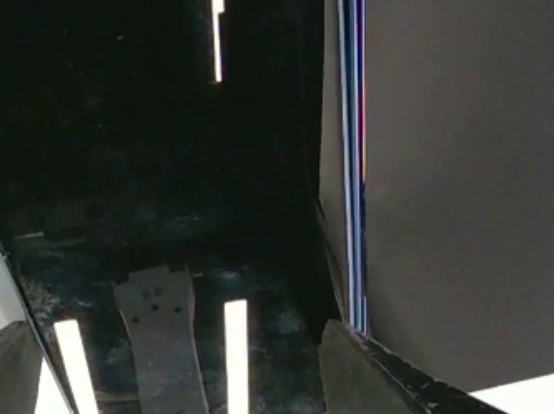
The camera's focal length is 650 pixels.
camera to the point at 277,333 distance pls 15.0 centimetres
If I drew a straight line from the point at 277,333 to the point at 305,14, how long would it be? 7.2 centimetres
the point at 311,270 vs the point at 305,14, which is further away the point at 311,270
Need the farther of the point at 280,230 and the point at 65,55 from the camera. the point at 280,230
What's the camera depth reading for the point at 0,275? 13.1 centimetres
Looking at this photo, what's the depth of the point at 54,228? 12.2 centimetres
